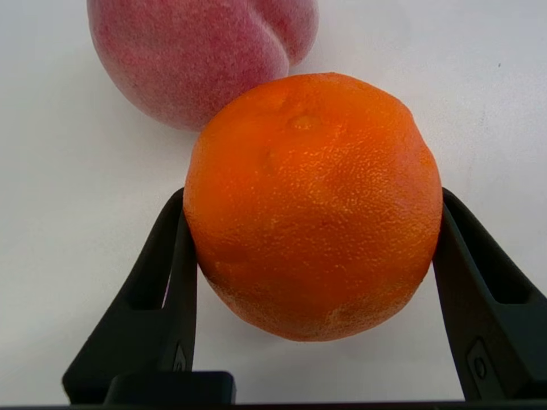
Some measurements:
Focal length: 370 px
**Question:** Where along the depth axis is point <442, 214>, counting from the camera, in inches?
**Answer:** 4.0 in

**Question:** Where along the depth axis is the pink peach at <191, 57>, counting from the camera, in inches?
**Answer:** 3.9 in

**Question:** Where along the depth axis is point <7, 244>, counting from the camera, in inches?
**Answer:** 6.2 in

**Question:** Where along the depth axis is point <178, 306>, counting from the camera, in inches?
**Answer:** 3.2 in

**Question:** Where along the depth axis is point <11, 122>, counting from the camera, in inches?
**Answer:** 6.4 in

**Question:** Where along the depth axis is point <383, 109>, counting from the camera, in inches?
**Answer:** 3.4 in

